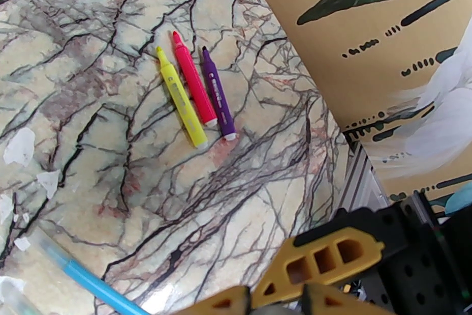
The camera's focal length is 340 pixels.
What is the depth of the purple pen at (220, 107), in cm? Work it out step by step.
Actual span ≈ 12.2 cm
Edge pixels: (202, 47), (231, 140)
Apparent span = √((231 - 202)² + (140 - 47)²) = 97 px
Depth = focal length · actual span / apparent span = 340 · 12.2 / 97 = 42.8 cm
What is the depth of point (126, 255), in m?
0.256
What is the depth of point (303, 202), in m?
0.490
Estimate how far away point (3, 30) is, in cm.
21.0
